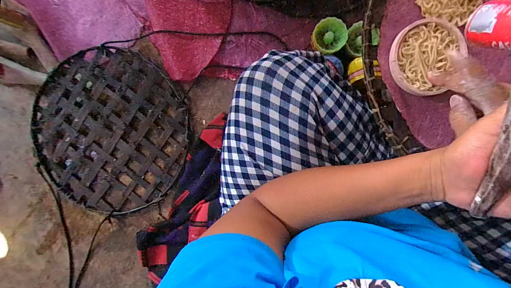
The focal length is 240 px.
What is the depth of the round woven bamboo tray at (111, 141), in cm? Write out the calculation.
Edges: (116, 47), (116, 215)
Actual size ≈ 36.8 cm
Size in the image = 215 - 47 = 168 px
Distance from the camera = focal length · actual size / size in the image = 240 · 36.8 / 168 = 52.6 cm
